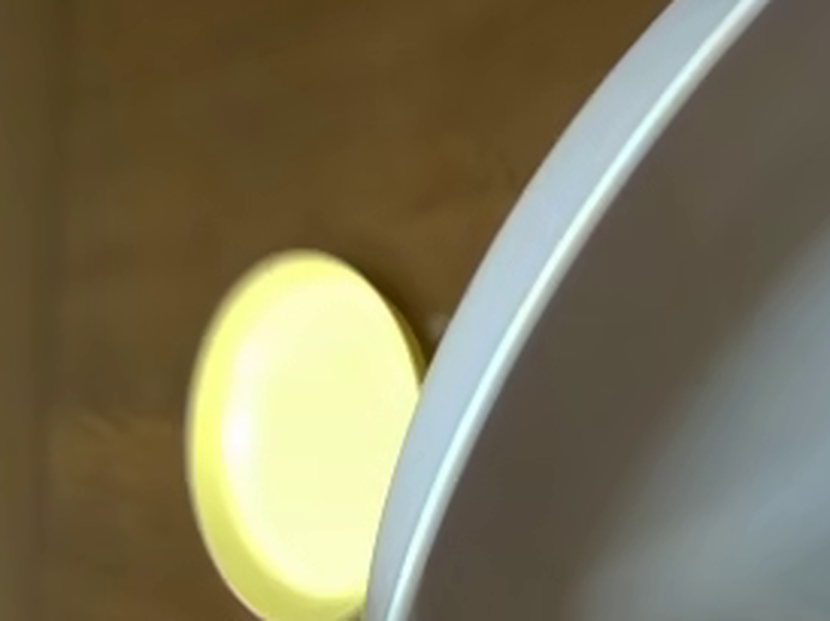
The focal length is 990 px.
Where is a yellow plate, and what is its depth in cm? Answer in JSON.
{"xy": [310, 361], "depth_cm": 50.3}
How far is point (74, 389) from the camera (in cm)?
71.3
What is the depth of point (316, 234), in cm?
51.9
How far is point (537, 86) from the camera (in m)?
0.416
